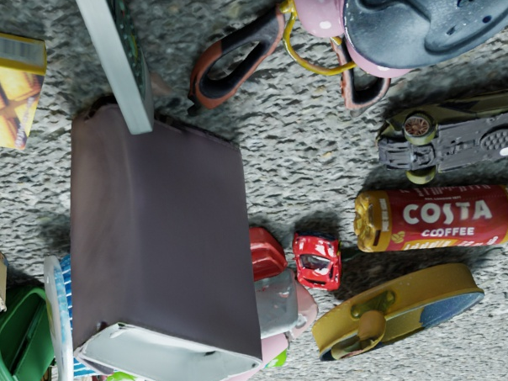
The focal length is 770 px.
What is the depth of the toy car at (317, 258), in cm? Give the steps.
Opposite edges: (318, 234), (318, 289)
Actual size ≈ 5.8 cm
Size in the image = 289 − 234 = 55 px
Distance from the camera = focal length × actual size ÷ size in the image = 770 × 5.8 ÷ 55 = 81.2 cm
